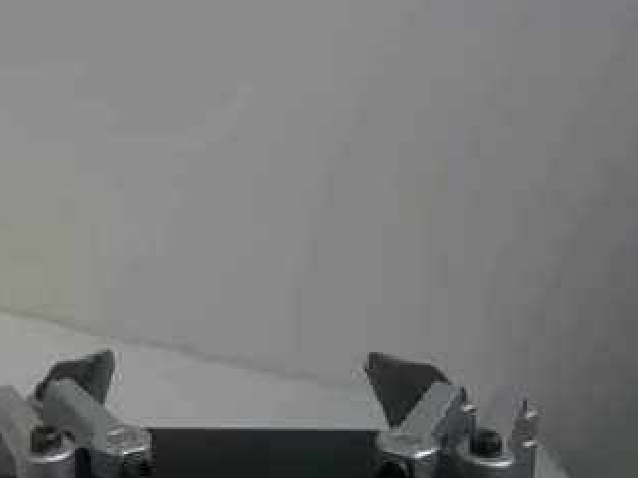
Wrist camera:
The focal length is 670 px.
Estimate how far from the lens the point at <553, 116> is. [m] 0.516m
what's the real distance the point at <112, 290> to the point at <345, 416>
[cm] 21.1cm
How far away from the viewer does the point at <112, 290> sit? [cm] 54.1cm
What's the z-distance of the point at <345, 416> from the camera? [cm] 50.7cm
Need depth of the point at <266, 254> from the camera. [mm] 536mm
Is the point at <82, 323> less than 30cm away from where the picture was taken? no
